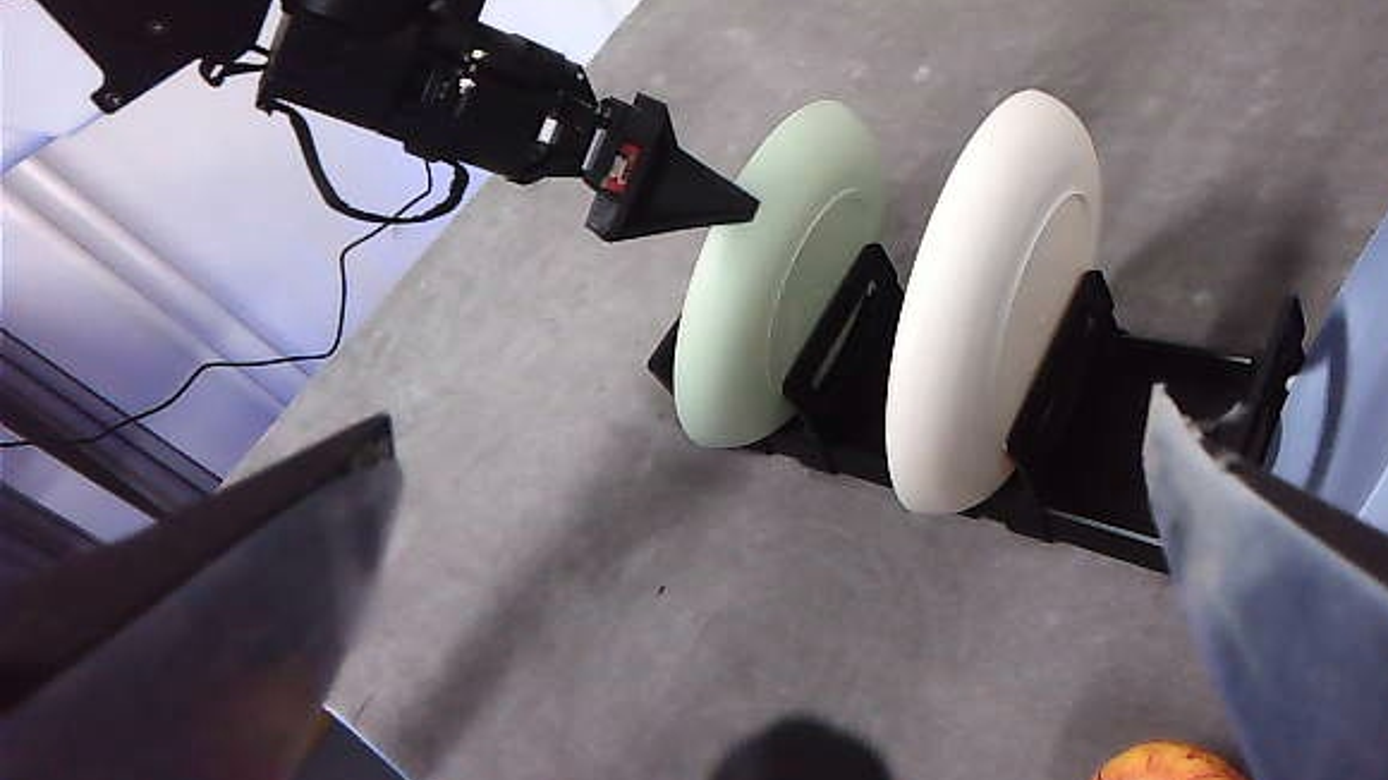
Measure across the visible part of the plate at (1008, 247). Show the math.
Actual span ≈ 17.5 cm
Edge pixels: (907, 506), (1065, 105)
Span in the image = sqrt((1065 - 907)^2 + (506 - 105)^2) = 431 px
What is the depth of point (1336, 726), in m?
0.10
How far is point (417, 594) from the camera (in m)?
0.71
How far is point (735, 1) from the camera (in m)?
1.07
